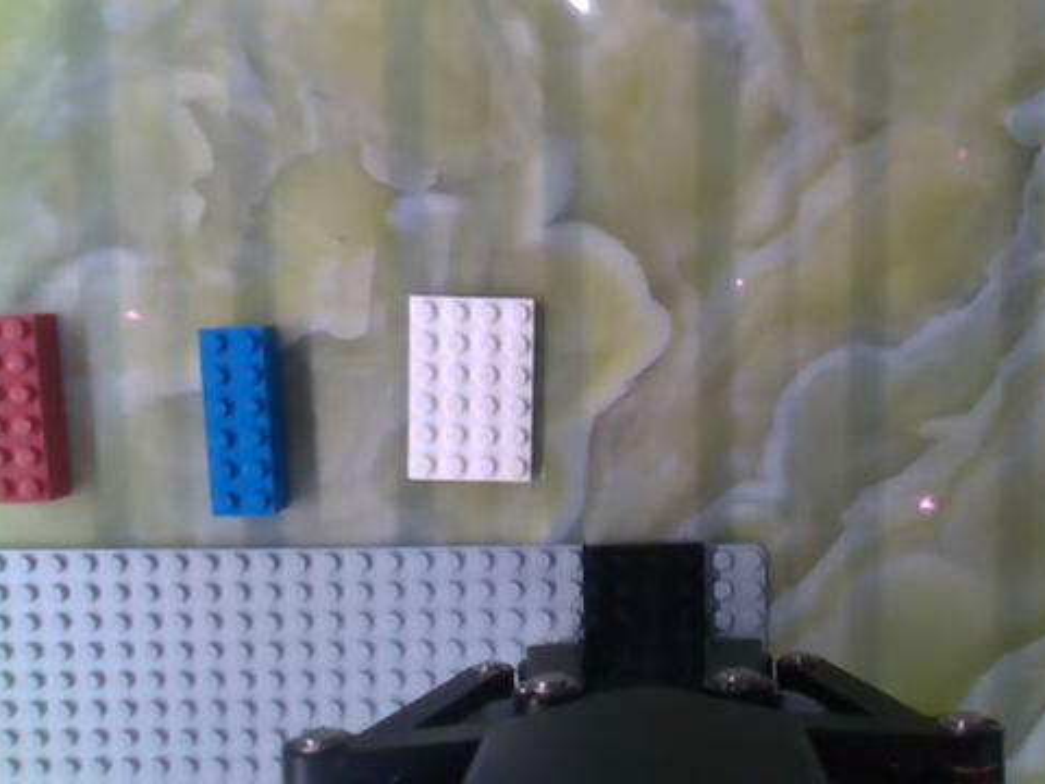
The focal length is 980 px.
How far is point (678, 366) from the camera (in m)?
0.258
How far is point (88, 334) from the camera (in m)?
0.255
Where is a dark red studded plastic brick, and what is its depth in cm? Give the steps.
Location: (20, 408)
Edges: (13, 315), (29, 502)
Apparent span = sqrt((29 - 13)^2 + (502 - 315)^2) = 188 px
Actual span ≈ 4.7 cm
Depth = focal length * actual span / apparent span = 980 * 4.7 / 188 = 24.5 cm
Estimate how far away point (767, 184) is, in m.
0.253
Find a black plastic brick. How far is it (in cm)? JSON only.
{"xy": [645, 610], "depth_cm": 24.7}
